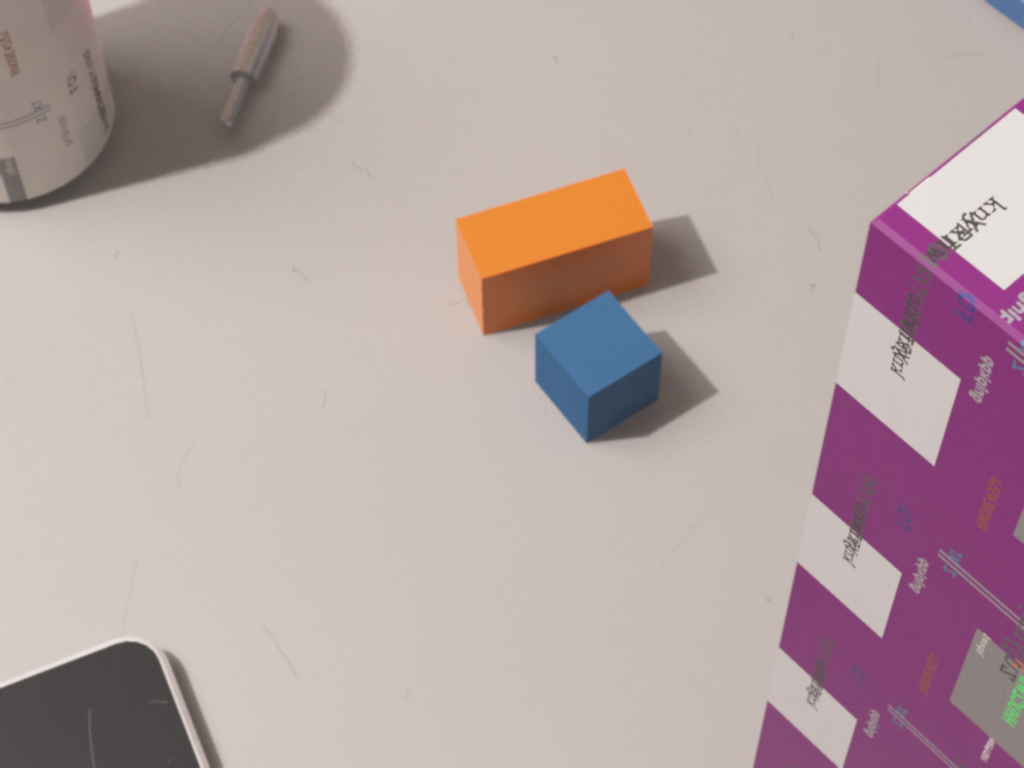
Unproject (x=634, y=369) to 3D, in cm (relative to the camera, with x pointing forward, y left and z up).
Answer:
(59.5, -3.2, 0.4)

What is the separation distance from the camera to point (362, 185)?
2.156 feet

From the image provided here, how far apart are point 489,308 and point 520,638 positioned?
9.5cm

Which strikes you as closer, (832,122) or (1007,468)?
(1007,468)

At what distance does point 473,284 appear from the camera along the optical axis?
0.619 m

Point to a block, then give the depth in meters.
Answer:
[597, 366], 0.595 meters

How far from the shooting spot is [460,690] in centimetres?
57.3

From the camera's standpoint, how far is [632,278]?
0.632 meters

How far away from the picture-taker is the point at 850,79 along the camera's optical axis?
2.218ft

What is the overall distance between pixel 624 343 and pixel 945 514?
10.35 inches

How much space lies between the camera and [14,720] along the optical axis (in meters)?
0.561

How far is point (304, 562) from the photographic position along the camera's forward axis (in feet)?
1.944

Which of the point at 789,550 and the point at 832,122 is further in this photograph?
the point at 832,122

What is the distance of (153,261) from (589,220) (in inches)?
5.01

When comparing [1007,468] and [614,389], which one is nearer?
[1007,468]

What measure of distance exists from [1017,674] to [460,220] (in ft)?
0.959

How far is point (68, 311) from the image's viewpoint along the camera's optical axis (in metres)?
0.635

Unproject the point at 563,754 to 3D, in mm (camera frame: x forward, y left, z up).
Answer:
(564, -13, -93)
